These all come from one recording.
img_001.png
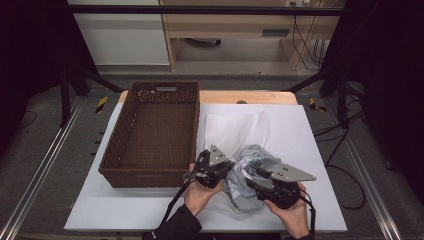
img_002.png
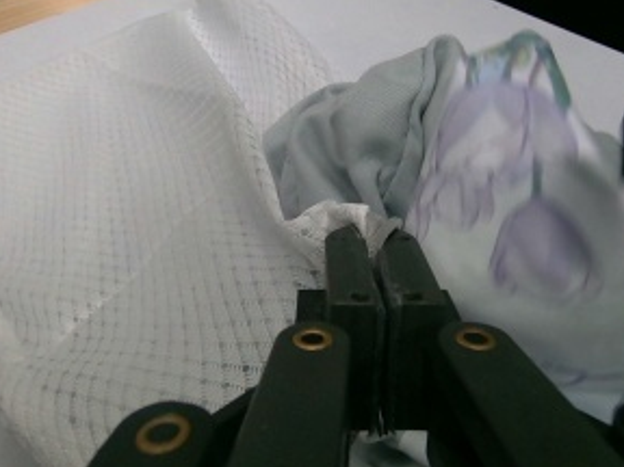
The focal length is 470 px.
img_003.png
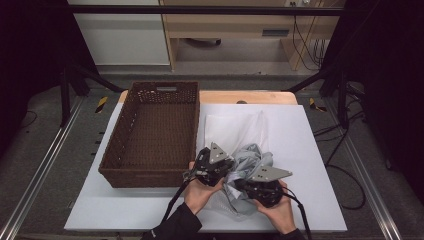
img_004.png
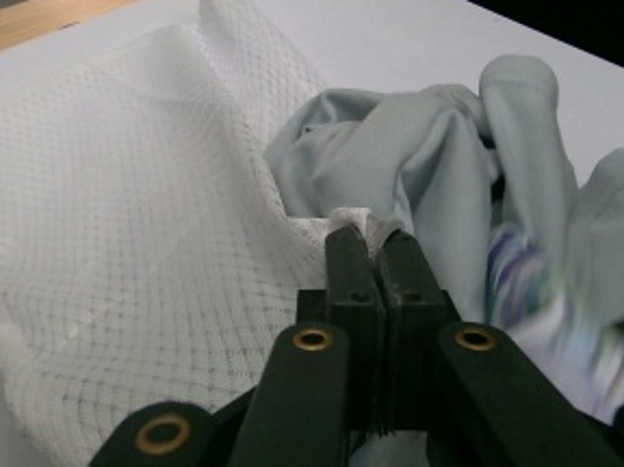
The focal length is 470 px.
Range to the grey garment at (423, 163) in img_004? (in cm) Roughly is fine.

around 12 cm

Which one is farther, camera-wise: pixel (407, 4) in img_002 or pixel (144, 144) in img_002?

pixel (407, 4) in img_002

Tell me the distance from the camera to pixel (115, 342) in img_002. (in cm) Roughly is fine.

around 19 cm

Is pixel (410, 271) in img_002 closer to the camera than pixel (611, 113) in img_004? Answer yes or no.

yes

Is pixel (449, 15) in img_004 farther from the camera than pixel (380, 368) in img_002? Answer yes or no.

yes

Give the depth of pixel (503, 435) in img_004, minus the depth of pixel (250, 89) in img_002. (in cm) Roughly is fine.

-23 cm

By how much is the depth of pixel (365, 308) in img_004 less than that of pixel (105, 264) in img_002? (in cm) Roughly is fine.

13 cm

